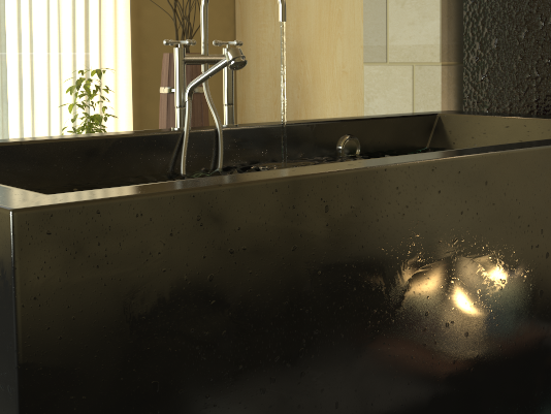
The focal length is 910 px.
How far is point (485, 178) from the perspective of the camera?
1841 millimetres

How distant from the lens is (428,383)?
1794 millimetres

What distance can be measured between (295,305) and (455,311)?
0.43 metres

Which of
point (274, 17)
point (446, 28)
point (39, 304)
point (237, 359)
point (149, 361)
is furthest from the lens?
point (274, 17)

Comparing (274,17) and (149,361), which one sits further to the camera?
(274,17)

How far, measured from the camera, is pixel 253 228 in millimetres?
1476

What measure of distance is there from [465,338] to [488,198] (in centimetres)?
29

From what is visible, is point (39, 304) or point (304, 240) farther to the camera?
point (304, 240)

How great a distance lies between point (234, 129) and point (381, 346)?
1.10m

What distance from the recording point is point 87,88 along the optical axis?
4.06m

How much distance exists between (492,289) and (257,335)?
62 cm

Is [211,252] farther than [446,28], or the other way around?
[446,28]

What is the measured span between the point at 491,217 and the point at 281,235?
0.56 m

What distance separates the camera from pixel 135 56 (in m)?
4.92

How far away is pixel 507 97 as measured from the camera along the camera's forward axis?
11.4ft

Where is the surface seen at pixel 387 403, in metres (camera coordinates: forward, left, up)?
(1.72, -0.21, -0.36)

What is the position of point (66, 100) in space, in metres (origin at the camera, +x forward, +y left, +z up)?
(4.66, 1.03, 0.53)

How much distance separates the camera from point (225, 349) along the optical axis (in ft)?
4.82

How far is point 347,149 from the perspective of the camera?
2.91m

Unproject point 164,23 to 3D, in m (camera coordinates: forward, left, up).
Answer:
(5.01, 0.60, 1.00)

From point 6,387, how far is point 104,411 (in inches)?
5.5

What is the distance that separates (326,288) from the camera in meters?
1.59

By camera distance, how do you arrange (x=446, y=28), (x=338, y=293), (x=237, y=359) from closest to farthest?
1. (x=237, y=359)
2. (x=338, y=293)
3. (x=446, y=28)
